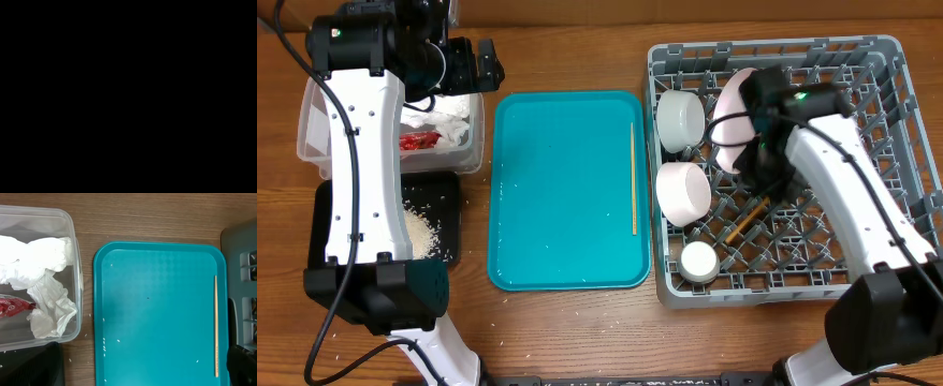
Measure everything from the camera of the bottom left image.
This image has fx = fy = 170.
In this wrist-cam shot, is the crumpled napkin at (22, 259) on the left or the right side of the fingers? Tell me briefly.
I'm going with left.
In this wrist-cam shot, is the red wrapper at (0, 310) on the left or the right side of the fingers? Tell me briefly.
I'm going with left.
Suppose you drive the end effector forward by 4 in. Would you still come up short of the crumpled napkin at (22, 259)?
Yes.
